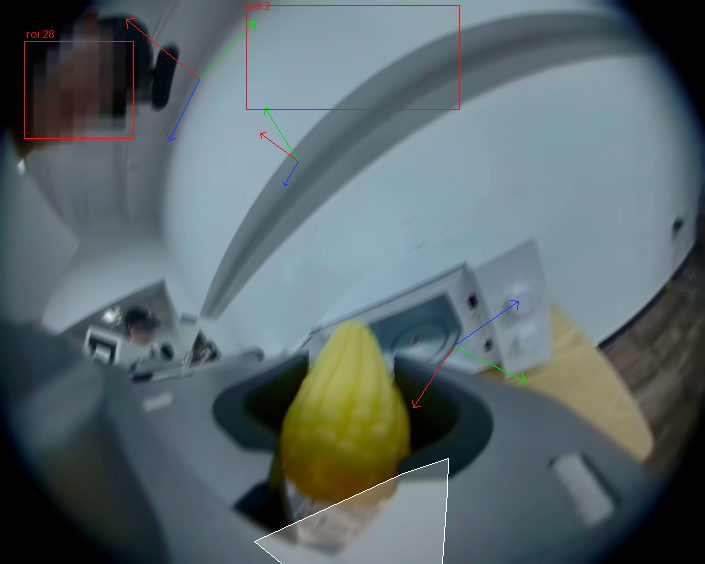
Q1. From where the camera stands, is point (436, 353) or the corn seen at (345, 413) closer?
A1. corn seen at (345, 413)

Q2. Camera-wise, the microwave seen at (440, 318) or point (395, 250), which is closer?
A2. microwave seen at (440, 318)

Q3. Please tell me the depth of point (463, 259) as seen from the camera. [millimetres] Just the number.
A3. 225

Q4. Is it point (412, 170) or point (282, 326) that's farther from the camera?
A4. point (282, 326)

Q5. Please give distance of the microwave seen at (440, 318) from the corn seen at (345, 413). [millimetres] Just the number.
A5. 484

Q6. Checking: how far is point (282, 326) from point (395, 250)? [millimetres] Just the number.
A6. 918

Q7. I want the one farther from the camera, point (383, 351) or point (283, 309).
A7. point (283, 309)

